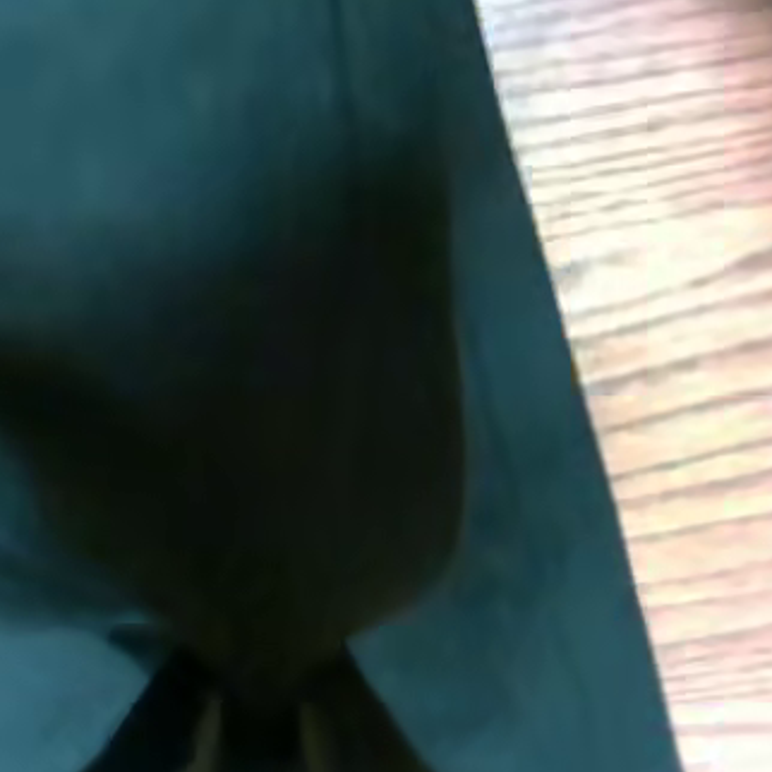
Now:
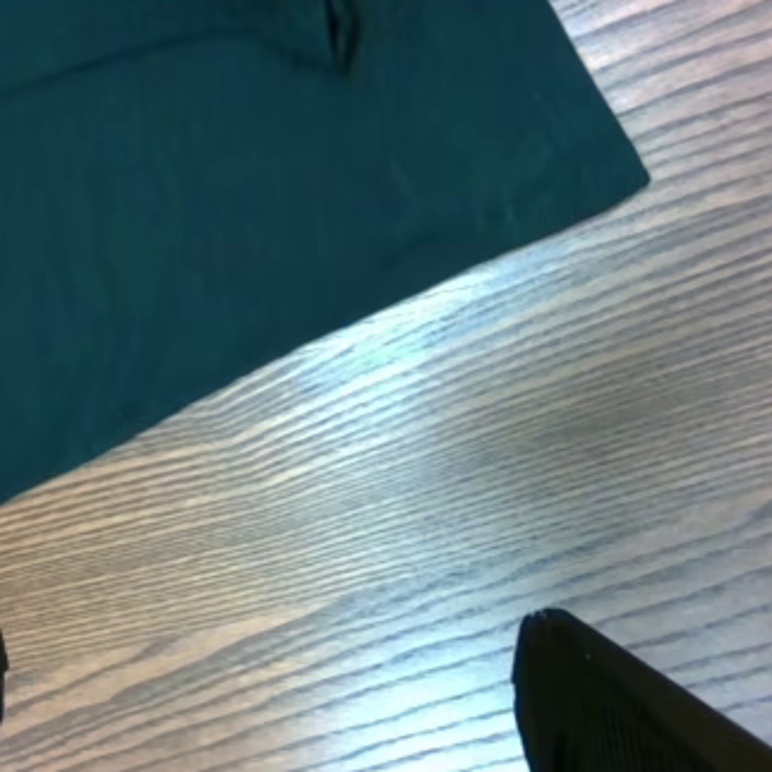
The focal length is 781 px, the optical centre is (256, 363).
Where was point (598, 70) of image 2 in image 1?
[686, 756]
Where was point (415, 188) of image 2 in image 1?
out of view
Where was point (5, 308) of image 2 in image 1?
out of view
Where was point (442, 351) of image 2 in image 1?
out of view
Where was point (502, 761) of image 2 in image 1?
out of view
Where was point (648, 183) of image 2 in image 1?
out of view
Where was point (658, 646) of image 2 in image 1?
out of view
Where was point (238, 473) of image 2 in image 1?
out of view
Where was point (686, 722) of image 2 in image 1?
on the gripper
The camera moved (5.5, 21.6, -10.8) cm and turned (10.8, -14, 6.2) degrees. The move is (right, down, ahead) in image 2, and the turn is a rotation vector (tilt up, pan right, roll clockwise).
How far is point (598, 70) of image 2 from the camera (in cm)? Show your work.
Same point in image 1: (686, 756)
Lens distortion: small
Without the rotation = (686, 756) rotated by (-10.8, 14, -6.2) degrees = (1141, 1000)
Parallax in y = 1000 − 70 = 930 px
Pixels from centre = 1000 − 363 = 637 px
Depth = (focal length × move down − pixels from centre × move ahead) / parallax = (781 × 21.6 − 637 × (-10.8)) / 930 = (16869.6 − (-6879.6)) / 930 = 23749.2 / 930 = 25.5 cm
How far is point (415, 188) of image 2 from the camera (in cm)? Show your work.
Same point in image 1: out of view, so can't triangulate
Depth ≈ 27.3 cm
